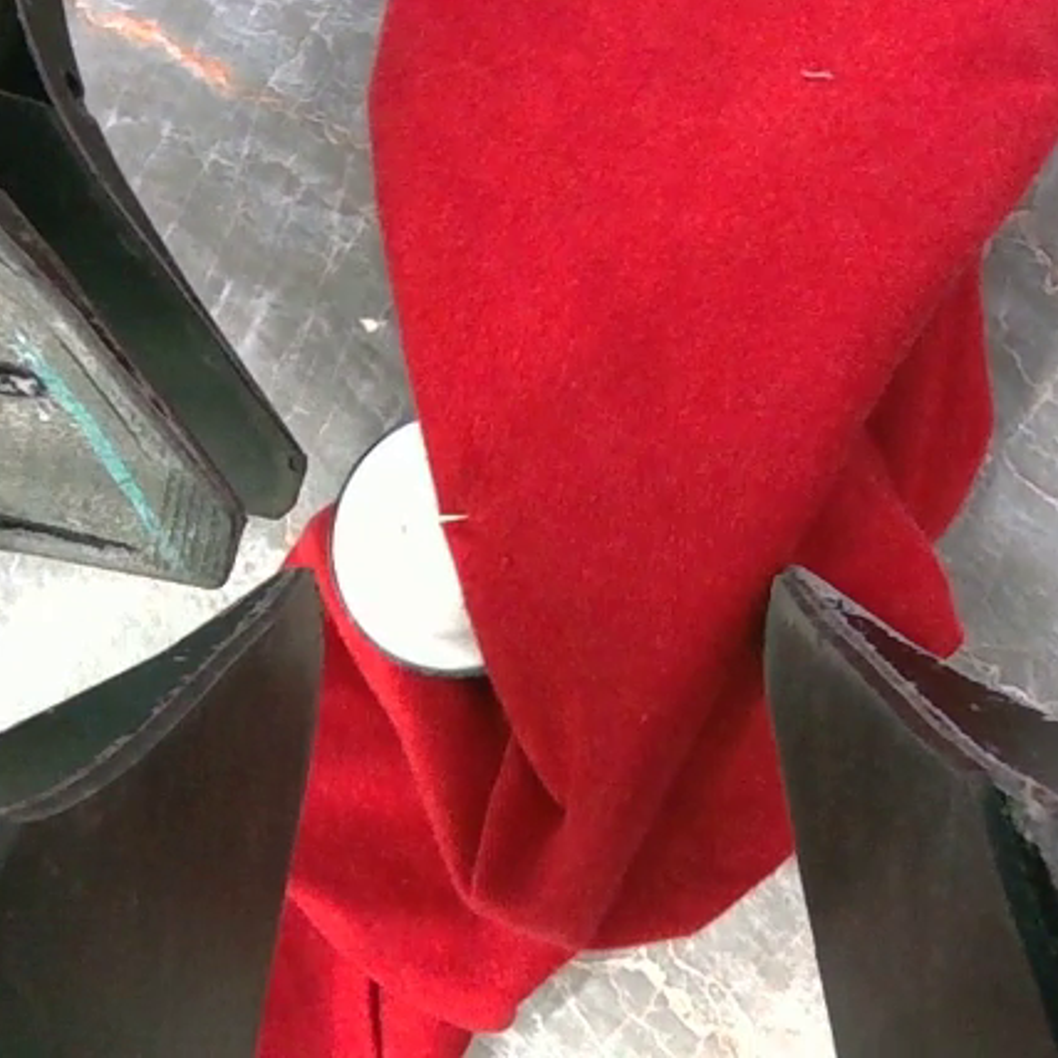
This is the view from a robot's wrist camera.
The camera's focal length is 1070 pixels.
The round white brooch located at (405,588) lies at roughly 17cm from the camera.
The estimate for the length of the round white brooch located at (405,588) is 4cm.
